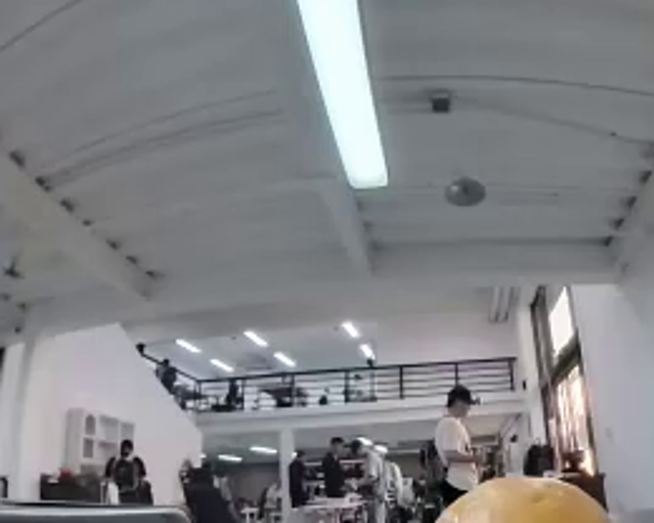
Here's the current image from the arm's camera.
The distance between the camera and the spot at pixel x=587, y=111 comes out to 6 ft.
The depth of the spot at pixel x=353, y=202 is 9 ft.
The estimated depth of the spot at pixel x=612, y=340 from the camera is 9 ft.
